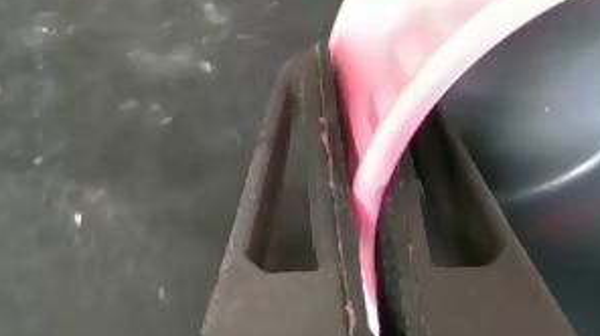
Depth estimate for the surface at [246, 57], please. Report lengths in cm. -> Roughly 16.9 cm.
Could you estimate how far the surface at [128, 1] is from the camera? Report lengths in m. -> 0.160 m or so.
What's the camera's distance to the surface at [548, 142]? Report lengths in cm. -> I'd estimate 13.9 cm.
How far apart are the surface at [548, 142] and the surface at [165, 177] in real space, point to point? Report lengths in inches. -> It's about 3.8 in.
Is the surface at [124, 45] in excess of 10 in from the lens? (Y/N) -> N
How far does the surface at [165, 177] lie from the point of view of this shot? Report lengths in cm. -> Estimated at 17.9 cm.
